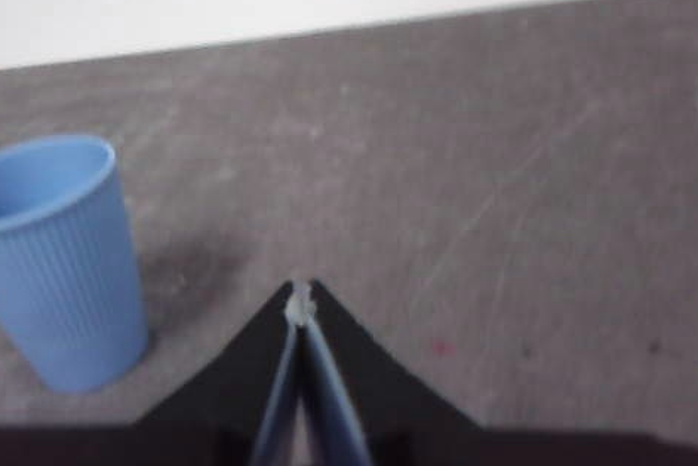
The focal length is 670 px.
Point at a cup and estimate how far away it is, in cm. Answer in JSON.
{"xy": [46, 261], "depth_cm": 27.7}
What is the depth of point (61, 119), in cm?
66.1
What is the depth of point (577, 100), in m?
0.503
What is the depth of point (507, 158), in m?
0.449
